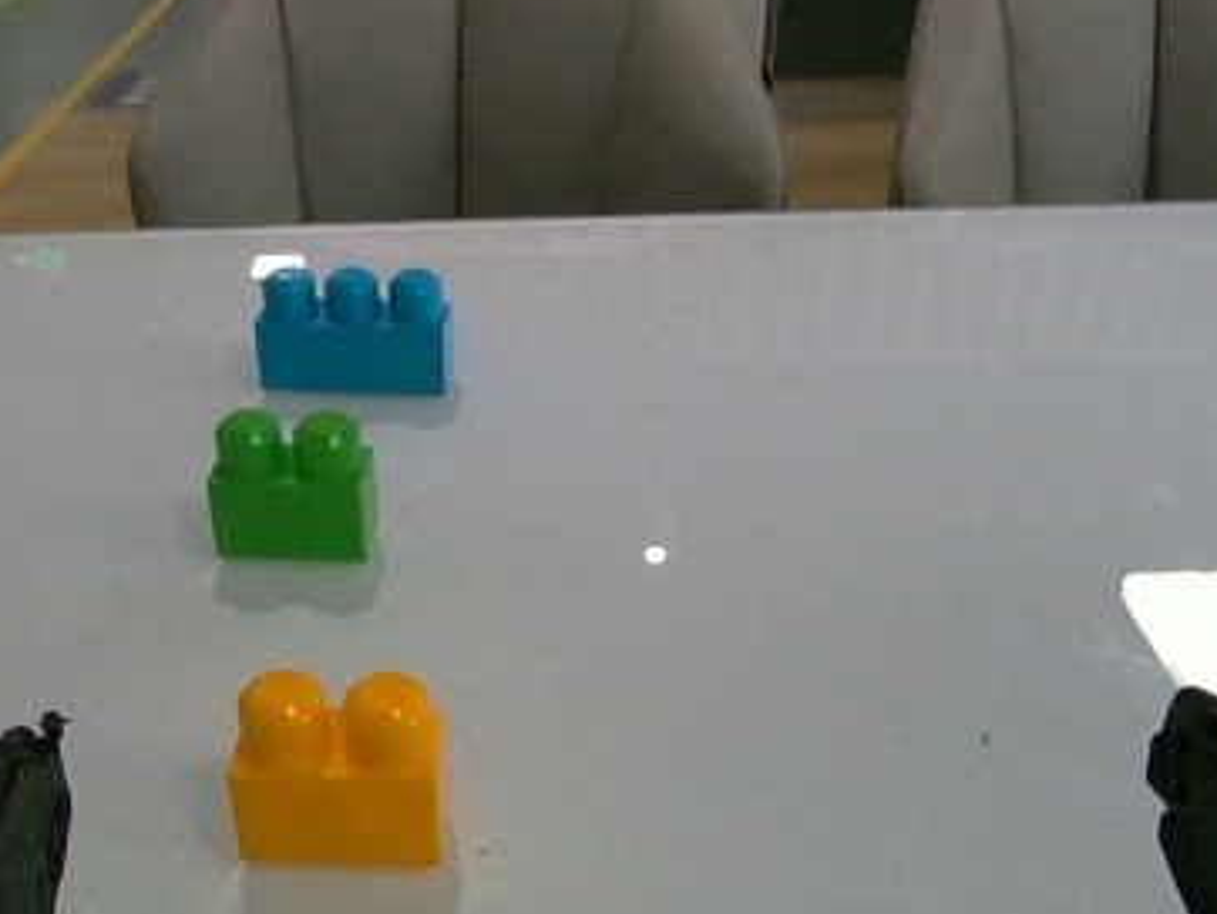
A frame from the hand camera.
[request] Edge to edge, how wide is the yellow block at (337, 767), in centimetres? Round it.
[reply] Probably around 7 cm.
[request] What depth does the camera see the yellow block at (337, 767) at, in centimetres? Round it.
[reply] The yellow block at (337, 767) sits about 40 cm away.
